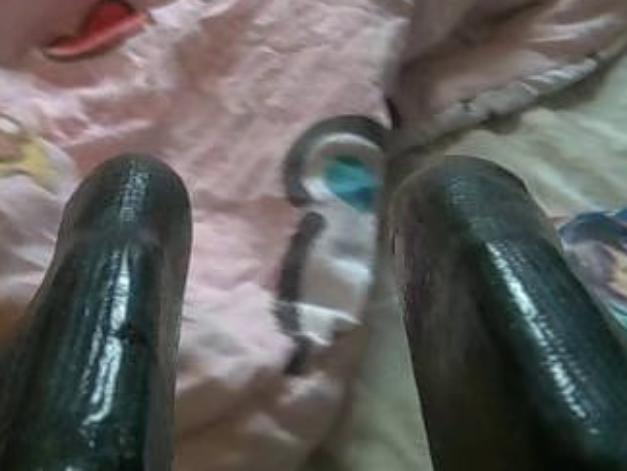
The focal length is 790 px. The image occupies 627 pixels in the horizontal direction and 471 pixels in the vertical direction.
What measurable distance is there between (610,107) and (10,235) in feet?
1.29

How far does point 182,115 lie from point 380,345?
0.468ft

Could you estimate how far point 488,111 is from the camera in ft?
1.50

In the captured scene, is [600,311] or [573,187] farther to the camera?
[573,187]

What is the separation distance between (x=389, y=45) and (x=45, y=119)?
174 millimetres

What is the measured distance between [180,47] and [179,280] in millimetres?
317

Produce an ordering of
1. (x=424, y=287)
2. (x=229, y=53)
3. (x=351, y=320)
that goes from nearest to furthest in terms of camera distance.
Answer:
(x=424, y=287)
(x=351, y=320)
(x=229, y=53)

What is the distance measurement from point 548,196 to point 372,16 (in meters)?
0.14

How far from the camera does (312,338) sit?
284 mm

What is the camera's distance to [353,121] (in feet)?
1.14

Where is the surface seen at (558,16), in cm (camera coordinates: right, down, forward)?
(16.0, -14.4, 51.9)

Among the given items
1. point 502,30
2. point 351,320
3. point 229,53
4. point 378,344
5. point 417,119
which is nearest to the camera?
point 351,320

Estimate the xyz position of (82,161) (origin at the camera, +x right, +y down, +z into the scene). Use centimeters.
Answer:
(-10.8, -3.4, 35.0)

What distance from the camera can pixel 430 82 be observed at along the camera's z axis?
0.46 meters

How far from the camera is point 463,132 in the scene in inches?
17.89

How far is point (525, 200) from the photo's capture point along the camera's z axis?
9.1 cm

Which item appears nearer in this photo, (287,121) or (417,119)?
(287,121)

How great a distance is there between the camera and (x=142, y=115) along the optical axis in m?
0.37

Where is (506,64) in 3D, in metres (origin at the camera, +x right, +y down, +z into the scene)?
(0.117, -0.105, 0.482)

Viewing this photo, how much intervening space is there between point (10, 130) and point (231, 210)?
101mm

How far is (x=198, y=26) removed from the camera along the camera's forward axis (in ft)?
1.29

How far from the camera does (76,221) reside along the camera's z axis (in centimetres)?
8.8

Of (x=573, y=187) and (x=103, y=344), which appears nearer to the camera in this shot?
(x=103, y=344)
